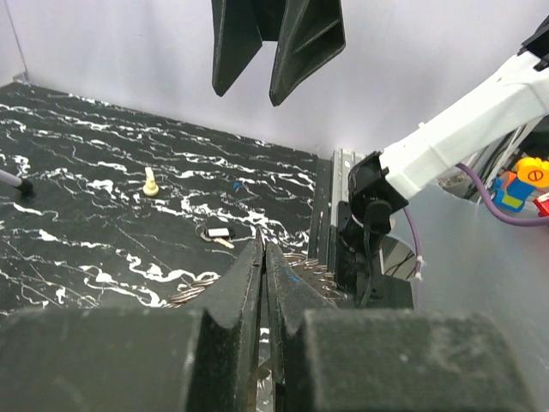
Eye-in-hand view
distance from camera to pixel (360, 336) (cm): 3.2
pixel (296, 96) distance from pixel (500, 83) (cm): 42.0
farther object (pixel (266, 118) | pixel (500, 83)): pixel (266, 118)
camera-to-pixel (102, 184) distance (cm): 54.8
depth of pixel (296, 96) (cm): 70.6
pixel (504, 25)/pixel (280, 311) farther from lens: pixel (504, 25)
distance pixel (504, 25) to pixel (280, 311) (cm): 71.3
